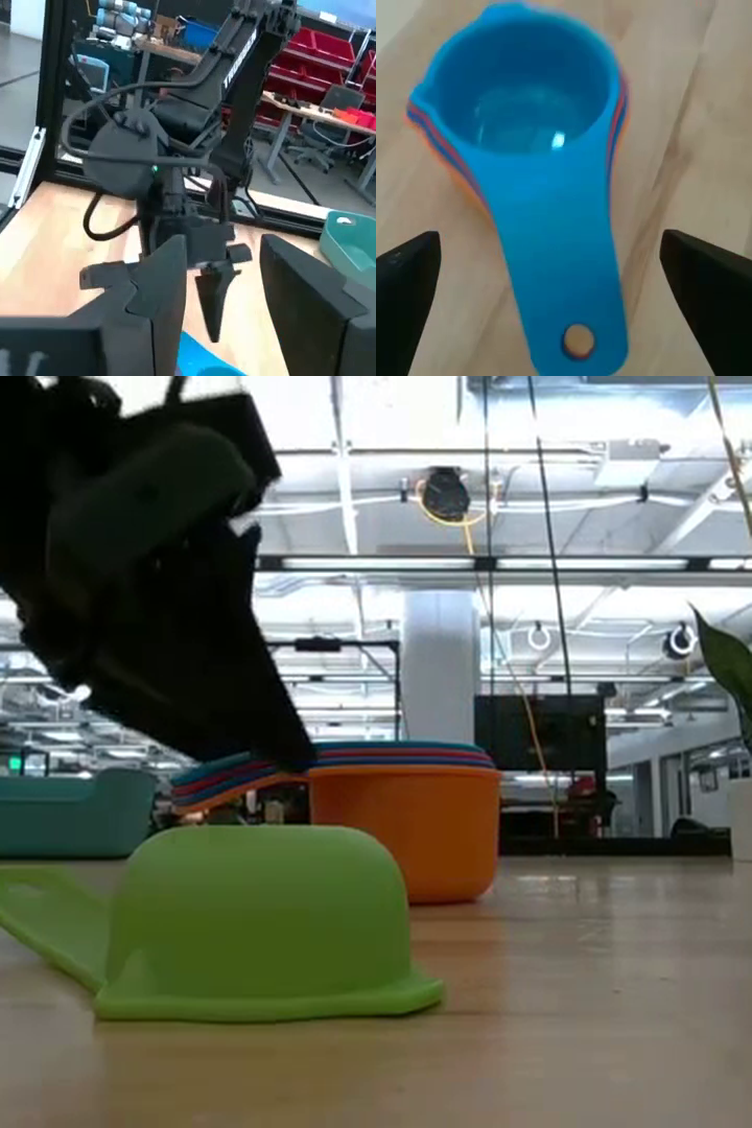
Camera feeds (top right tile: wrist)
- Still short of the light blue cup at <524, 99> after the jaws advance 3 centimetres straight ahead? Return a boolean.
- true
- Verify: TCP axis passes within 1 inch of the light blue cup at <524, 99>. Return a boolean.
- false
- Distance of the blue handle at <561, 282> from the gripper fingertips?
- 0.4 inches
